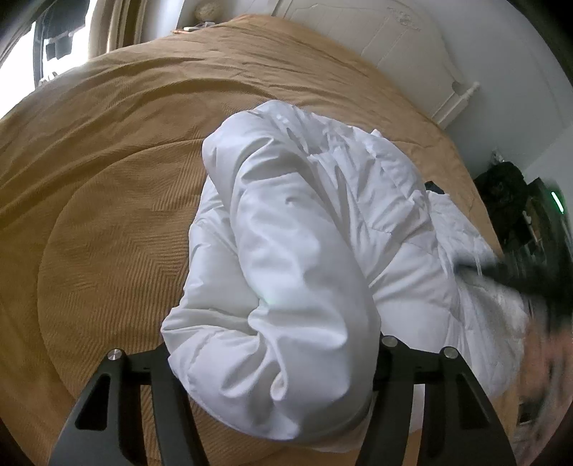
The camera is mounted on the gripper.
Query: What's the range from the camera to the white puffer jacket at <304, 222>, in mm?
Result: 94 mm.
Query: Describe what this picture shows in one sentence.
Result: A puffy white garment lies bunched up on a brown fabric-covered surface, with two black gripper fingers at the bottom and a blurry hand at the right edge.
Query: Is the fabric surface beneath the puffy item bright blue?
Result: No, the fabric surface is brown.
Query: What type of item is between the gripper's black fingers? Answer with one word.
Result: Jacket
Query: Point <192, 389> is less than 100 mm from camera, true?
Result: Yes.
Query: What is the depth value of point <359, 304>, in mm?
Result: 75 mm.
